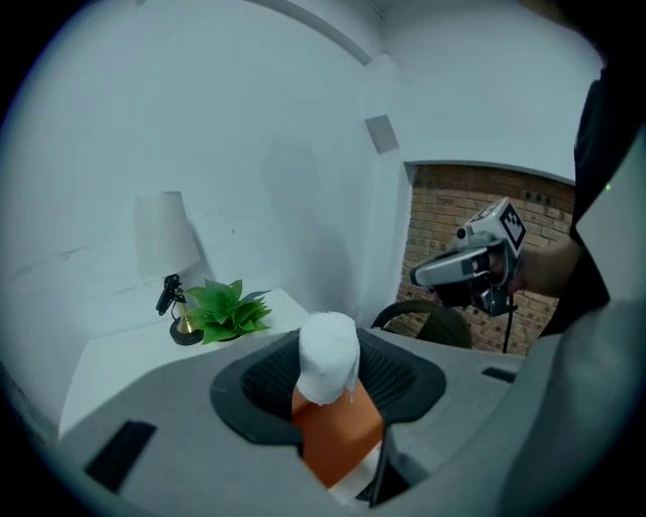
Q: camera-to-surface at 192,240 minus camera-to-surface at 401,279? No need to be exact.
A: About -32 inches
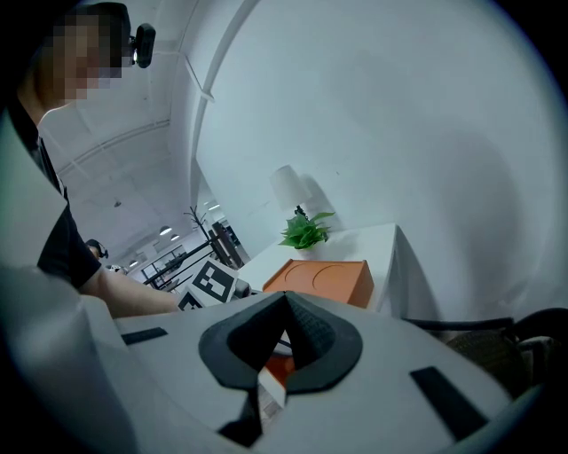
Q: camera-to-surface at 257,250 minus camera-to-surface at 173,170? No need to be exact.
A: About -59 inches
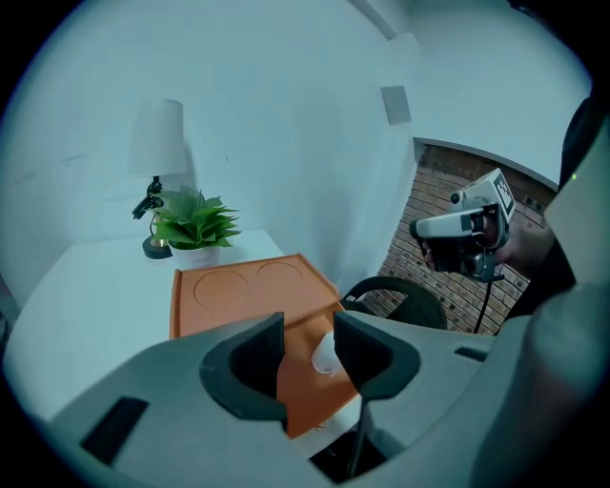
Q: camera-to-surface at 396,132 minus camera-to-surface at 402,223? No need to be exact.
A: About -10 inches
